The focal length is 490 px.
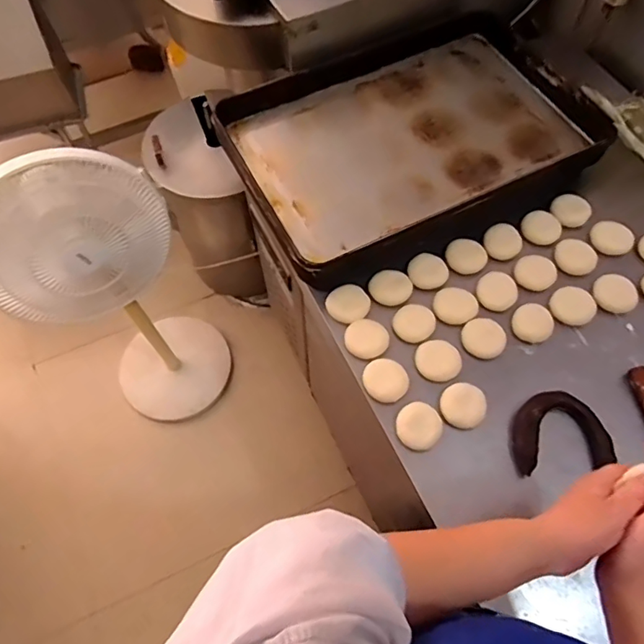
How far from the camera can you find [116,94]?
1996 millimetres

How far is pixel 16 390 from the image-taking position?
4.885 feet

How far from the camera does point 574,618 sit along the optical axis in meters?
0.58

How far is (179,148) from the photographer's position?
123.2cm

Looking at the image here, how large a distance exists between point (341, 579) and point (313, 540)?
1.43 inches

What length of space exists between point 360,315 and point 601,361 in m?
0.37

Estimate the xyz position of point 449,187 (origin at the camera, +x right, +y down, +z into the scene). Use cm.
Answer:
(21.0, -22.2, 82.3)

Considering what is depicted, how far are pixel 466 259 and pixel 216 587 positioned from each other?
2.152 feet

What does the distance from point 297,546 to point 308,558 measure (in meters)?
0.02

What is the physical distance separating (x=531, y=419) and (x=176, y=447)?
1095mm

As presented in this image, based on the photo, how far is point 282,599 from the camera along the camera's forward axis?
22.6 centimetres

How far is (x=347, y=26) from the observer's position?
0.90 m

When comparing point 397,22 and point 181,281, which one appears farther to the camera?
point 181,281

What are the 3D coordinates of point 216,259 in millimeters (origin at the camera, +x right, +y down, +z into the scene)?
(-309, -182, 1442)

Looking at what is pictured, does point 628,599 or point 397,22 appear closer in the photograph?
point 628,599

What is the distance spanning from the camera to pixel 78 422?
1463mm

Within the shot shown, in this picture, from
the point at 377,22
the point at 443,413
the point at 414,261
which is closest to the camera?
the point at 443,413

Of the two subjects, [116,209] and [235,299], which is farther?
[235,299]

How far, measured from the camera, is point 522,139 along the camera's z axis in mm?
861

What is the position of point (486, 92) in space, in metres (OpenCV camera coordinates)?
(0.295, -0.411, 0.899)

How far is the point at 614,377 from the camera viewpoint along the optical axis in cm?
72.8

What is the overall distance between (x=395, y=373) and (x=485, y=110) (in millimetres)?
507

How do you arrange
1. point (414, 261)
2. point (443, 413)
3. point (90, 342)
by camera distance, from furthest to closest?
point (90, 342) > point (414, 261) > point (443, 413)
